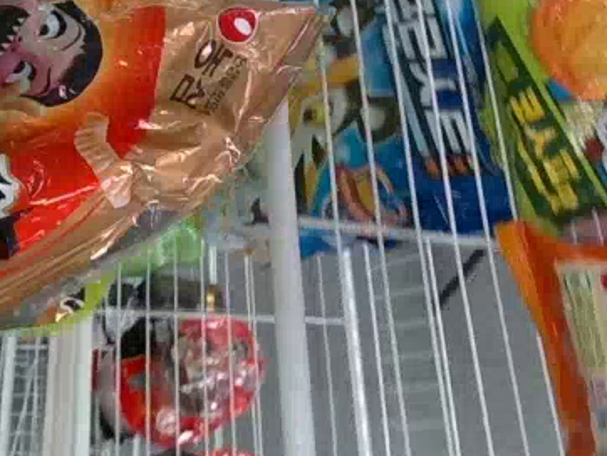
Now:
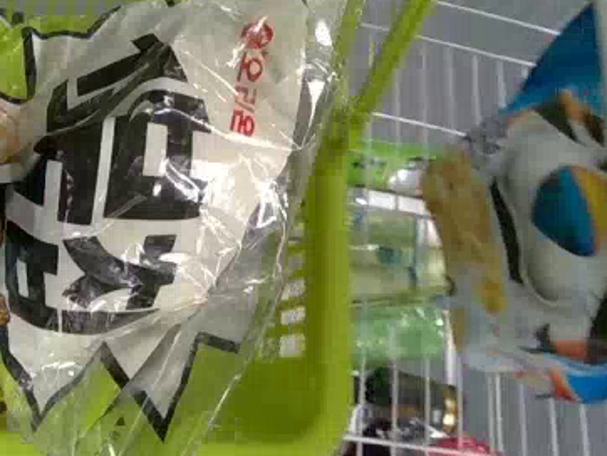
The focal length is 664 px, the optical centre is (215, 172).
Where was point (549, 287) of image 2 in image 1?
[257, 168]
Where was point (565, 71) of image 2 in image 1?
out of view
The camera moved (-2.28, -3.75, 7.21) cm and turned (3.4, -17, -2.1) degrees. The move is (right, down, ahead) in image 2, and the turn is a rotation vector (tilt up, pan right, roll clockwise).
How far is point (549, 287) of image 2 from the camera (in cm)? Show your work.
Match in image 1: (257, 168)
Lens distortion: small
With the camera's turn undone = (257, 168) rotated by (-3.4, 17, 2.1) degrees = (464, 214)
Disparity in x = 464 - 549 = -85 px
Pixels from centre = 464 - 215 = 249 px
Depth = (focal length · move right - pixels from centre · move ahead) / disparity = (664 · (-2.28) - 249 · 7.21) / (-85) = (-1513.92 - 1795.29) / (-85) = -3309.21 / (-85) = 38.9 cm
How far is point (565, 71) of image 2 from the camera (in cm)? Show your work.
Match in image 1: out of view, so can't triangulate
Estimated depth ≈ 42.2 cm
